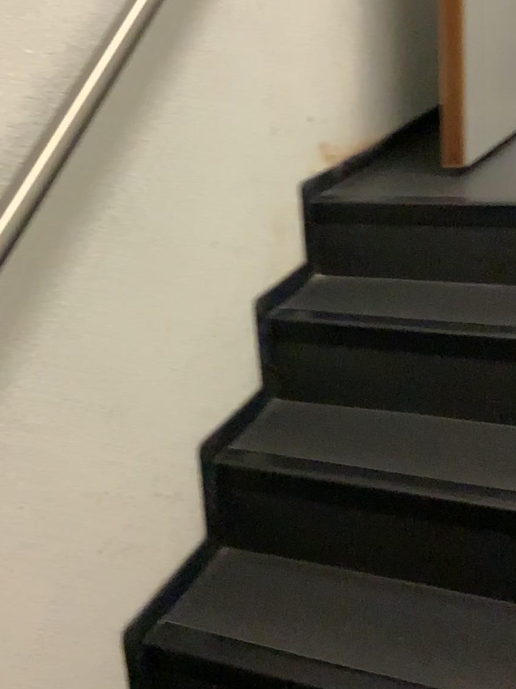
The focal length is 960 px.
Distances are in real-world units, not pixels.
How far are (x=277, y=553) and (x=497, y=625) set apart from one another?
1.24 feet

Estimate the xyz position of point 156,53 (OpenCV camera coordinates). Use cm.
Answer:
(-16, -46, 150)

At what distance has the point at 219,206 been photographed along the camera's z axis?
169 cm

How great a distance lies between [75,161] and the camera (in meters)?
1.35

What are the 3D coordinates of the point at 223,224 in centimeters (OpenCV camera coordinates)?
(-6, -21, 171)

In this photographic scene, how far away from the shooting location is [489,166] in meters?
2.20

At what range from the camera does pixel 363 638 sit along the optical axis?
1486 millimetres

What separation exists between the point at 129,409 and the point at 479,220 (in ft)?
2.74

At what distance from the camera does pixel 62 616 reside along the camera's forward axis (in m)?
1.37

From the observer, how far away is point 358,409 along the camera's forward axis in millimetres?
1824

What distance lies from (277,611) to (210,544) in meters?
0.21

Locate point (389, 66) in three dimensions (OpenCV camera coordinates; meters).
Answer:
(0.32, -0.67, 2.29)

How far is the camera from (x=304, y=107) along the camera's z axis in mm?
1987

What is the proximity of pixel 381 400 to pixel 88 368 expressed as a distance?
26.4 inches

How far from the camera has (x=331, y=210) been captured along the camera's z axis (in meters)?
1.99

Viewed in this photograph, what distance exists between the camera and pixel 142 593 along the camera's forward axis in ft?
4.97
